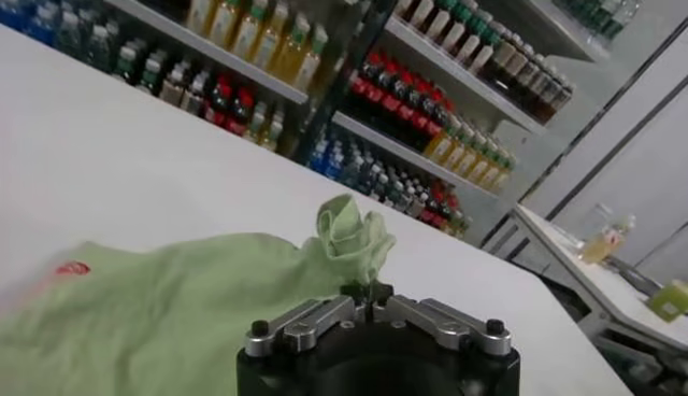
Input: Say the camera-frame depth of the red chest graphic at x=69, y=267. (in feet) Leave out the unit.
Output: 0.8
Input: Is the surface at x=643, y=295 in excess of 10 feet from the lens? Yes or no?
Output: No.
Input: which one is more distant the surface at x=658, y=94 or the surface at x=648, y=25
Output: surface at x=658, y=94
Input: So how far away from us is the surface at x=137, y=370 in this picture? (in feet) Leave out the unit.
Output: 0.7
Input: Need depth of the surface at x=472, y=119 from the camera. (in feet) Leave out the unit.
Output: 5.7
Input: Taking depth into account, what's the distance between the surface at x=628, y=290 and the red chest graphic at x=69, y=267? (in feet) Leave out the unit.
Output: 5.5
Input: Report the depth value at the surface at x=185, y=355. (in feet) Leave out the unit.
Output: 0.8
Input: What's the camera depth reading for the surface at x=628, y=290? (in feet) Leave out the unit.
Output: 4.3
